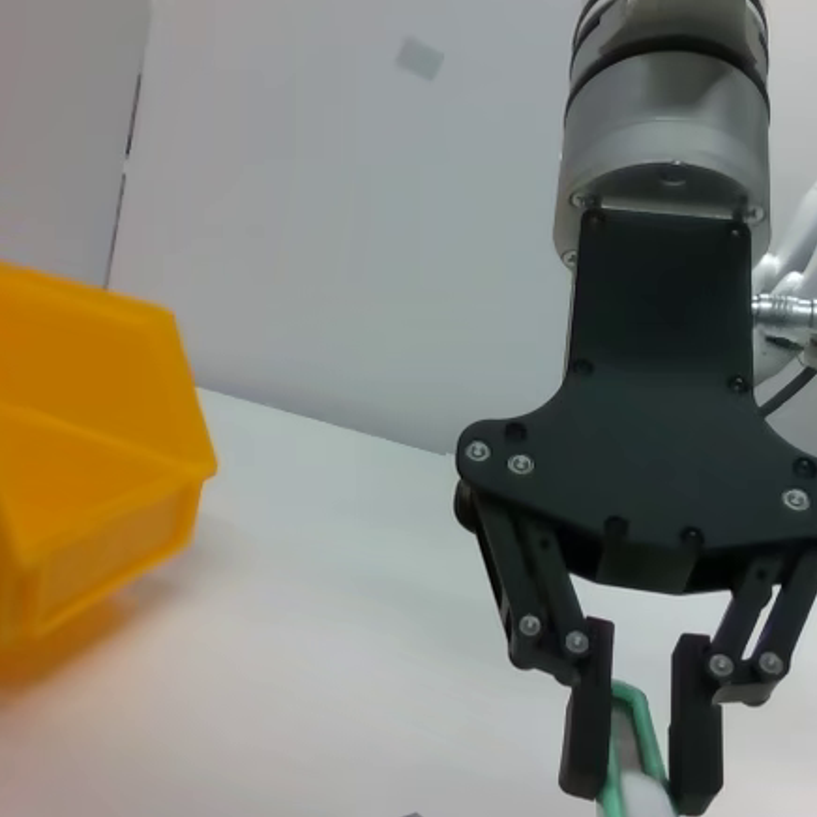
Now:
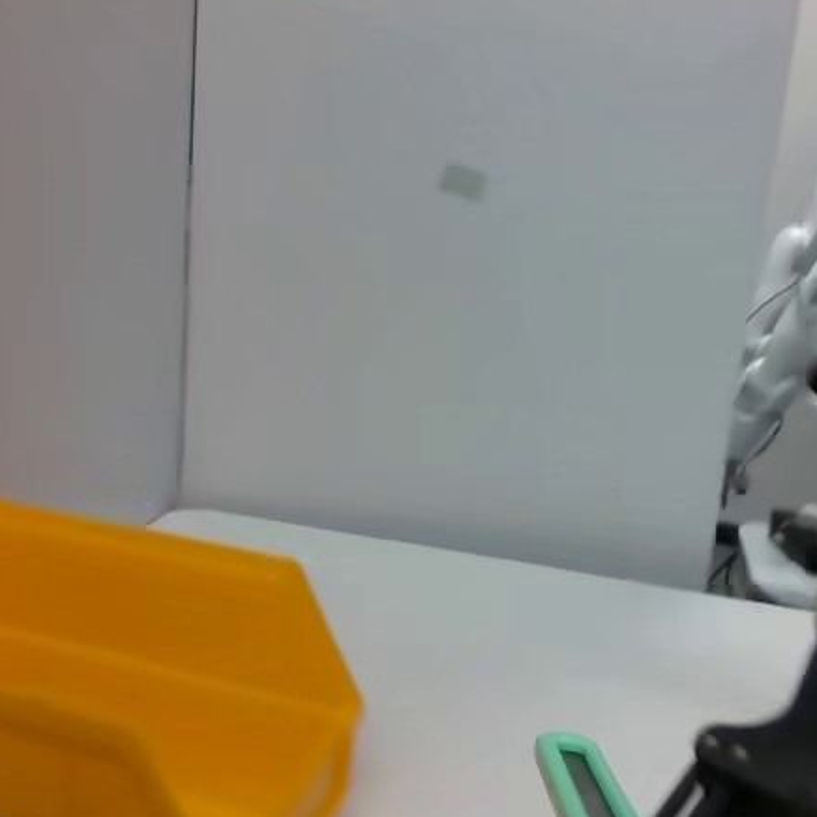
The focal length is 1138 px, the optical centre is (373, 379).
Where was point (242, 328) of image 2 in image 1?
[180, 183]
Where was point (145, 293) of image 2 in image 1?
[83, 119]
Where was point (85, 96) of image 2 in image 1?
out of view
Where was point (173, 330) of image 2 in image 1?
[110, 173]
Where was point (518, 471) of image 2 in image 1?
[436, 362]
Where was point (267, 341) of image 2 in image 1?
[203, 199]
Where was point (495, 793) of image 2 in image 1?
[344, 597]
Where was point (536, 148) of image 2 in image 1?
[495, 34]
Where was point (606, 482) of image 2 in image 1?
[521, 384]
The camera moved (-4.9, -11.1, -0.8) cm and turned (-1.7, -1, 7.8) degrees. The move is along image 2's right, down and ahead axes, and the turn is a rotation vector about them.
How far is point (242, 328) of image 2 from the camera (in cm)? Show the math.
Same point in image 1: (180, 183)
Lens distortion: small
Without the rotation = (180, 183) rotated by (1.7, 1, -7.8) degrees = (172, 176)
Shift in y = 176 - 328 = -152 px
Pixels from centre = 176 - 379 = -203 px
Depth = (focal length × move down - pixels from centre × move ahead) / shift = (1138 × (-11.1) - (-203) × (-0.8)) / (-152) = (-12631.8 - 162.4) / (-152) = -12794.2 / (-152) = 84.2 cm
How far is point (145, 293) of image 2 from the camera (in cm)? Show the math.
Same point in image 1: (83, 119)
Lens distortion: small
Without the rotation = (83, 119) rotated by (1.7, 1, -7.8) degrees = (67, 125)
Shift in y = 125 - 293 = -168 px
Pixels from centre = 125 - 379 = -254 px
Depth = (focal length × move down - pixels from centre × move ahead) / shift = (1138 × (-11.1) - (-254) × (-0.8)) / (-168) = (-12631.8 - 203.2) / (-168) = -12835 / (-168) = 76.4 cm
